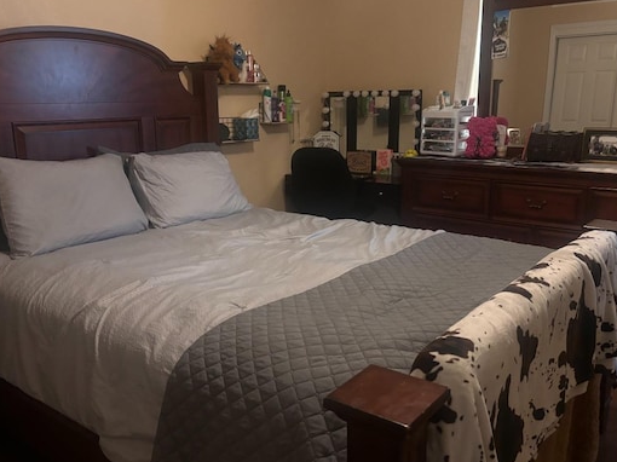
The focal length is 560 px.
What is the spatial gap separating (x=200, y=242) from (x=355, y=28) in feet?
8.12

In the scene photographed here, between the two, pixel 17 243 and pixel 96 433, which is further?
pixel 17 243

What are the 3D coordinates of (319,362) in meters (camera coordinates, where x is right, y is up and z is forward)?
(0.02, -0.28, 1.18)

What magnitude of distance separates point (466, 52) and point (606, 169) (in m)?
1.21

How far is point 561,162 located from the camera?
3132mm

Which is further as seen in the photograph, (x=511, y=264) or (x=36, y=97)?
(x=36, y=97)

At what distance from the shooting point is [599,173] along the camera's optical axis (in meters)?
2.82

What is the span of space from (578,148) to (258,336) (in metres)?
2.60

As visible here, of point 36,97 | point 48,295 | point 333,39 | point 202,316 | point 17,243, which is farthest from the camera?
point 333,39

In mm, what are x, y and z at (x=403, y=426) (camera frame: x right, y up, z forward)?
(137, -283, 807)

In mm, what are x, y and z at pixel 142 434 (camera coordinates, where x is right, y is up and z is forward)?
(-407, -498, 1361)

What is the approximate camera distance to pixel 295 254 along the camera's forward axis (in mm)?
2053

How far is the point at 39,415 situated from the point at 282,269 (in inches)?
35.4

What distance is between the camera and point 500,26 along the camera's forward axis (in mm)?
3482

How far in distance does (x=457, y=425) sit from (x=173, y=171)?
6.41 feet

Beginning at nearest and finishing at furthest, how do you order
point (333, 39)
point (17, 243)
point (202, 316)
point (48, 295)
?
point (202, 316), point (48, 295), point (17, 243), point (333, 39)

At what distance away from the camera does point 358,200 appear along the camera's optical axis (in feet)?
12.1

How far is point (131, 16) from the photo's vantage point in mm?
2868

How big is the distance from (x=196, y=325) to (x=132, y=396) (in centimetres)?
23

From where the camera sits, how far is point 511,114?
3.52 m

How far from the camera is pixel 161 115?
2.94 meters

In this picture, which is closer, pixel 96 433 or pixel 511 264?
pixel 96 433

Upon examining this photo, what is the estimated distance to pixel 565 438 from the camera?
67.4 inches
